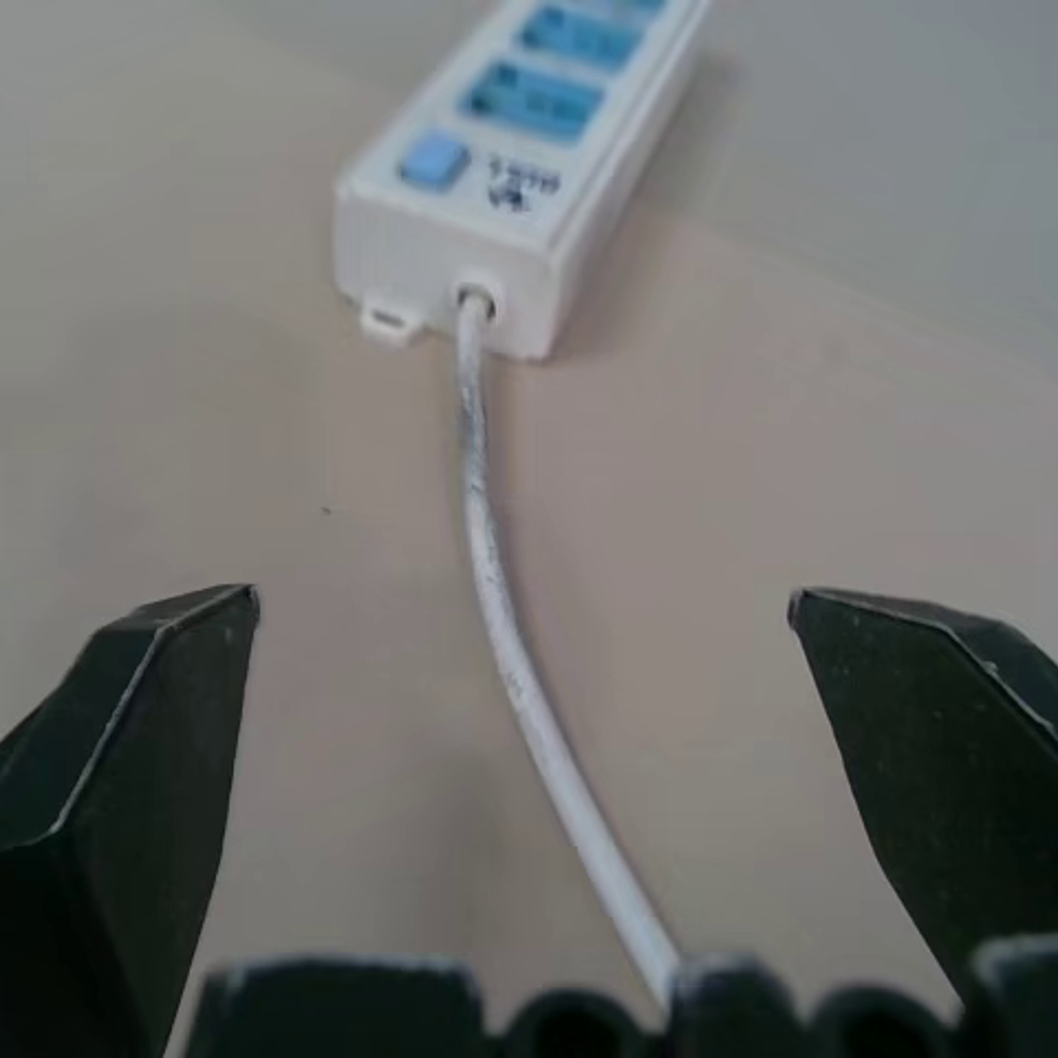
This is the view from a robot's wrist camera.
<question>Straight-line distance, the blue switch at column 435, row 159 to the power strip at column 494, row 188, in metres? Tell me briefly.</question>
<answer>~0.016 m</answer>
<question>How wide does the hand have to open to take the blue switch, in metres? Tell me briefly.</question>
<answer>Close to 0.014 m.</answer>
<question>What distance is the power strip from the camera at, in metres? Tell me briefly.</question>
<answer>Looks like 0.218 m.</answer>
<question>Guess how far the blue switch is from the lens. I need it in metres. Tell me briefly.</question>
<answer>0.217 m from the camera.</answer>
